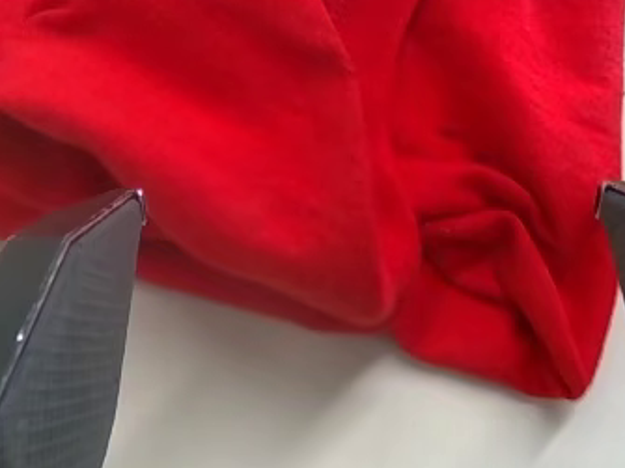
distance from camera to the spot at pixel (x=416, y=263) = 15 cm.
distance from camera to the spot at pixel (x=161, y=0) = 13 cm.
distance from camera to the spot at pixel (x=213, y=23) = 12 cm.
